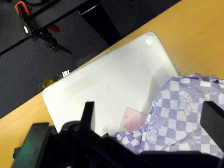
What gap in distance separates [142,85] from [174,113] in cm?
9.3

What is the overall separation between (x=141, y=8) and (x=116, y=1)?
0.611 ft

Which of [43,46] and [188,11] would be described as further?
[43,46]

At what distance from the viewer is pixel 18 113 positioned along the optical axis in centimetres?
61.2

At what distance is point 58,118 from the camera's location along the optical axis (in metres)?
0.416

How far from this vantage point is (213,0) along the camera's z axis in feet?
1.668

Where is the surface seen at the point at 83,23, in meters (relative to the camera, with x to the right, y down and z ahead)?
(-0.204, -0.429, 1.404)

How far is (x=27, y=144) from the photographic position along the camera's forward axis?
0.096m

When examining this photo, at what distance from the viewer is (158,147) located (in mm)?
313

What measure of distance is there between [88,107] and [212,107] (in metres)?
0.091

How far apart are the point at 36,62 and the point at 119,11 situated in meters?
0.712

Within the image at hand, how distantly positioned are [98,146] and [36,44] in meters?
1.546

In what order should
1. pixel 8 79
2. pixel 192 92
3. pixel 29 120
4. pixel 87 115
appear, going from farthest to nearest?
1. pixel 8 79
2. pixel 29 120
3. pixel 192 92
4. pixel 87 115

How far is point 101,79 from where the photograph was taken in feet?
1.307

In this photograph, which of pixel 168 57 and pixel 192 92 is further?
pixel 168 57

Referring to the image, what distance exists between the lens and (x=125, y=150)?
0.285ft

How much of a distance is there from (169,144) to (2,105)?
1544 millimetres

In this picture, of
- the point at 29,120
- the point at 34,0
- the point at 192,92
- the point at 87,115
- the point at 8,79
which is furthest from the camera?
the point at 8,79

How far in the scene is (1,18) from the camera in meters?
0.530

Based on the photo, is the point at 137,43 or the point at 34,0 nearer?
the point at 137,43

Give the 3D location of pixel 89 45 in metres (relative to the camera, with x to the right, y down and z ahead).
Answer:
(-0.157, -0.269, 1.382)

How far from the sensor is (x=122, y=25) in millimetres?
1336

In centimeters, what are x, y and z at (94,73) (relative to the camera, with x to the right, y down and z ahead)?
(-3.7, -2.0, 40.2)
